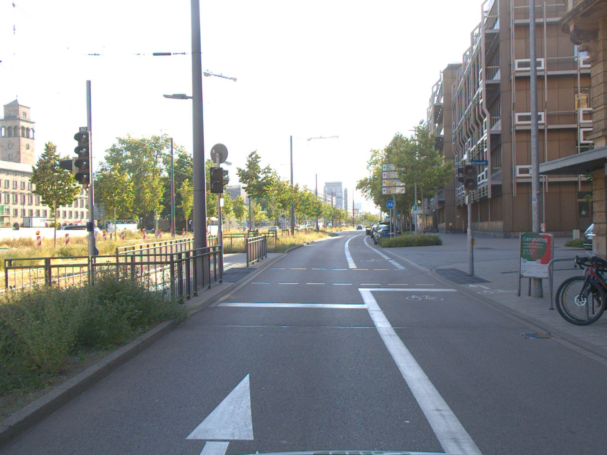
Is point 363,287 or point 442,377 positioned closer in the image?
point 442,377

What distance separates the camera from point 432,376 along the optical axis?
617 centimetres

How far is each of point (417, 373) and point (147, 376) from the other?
9.06 ft

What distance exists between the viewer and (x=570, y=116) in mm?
48612

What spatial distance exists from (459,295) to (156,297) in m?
6.47

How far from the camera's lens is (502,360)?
6910mm

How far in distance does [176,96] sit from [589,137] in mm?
14815

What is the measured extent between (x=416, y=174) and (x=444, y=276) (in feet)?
118

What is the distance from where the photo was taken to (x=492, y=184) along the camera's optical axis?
52.7 metres

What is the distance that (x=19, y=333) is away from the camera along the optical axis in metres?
6.20

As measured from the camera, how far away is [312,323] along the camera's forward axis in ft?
31.1

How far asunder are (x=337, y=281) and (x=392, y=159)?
39823 millimetres

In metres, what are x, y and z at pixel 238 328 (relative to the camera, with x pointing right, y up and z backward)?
(-0.94, -1.40, -8.96)

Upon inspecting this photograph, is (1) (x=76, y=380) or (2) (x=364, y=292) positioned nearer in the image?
(1) (x=76, y=380)

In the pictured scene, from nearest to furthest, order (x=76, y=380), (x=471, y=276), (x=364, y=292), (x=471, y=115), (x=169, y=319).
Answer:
(x=76, y=380) < (x=169, y=319) < (x=364, y=292) < (x=471, y=276) < (x=471, y=115)

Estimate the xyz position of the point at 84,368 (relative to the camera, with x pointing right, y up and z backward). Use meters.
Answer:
(-2.18, -1.34, -6.22)

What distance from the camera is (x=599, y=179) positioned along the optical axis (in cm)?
2131

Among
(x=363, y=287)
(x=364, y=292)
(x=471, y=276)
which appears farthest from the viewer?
(x=471, y=276)

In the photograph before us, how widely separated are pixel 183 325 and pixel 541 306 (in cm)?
636

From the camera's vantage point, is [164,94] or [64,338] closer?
[64,338]

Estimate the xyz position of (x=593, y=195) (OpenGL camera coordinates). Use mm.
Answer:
(10457, 1084, -21622)

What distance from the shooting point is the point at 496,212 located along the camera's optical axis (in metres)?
53.8

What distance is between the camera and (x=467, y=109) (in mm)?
60434
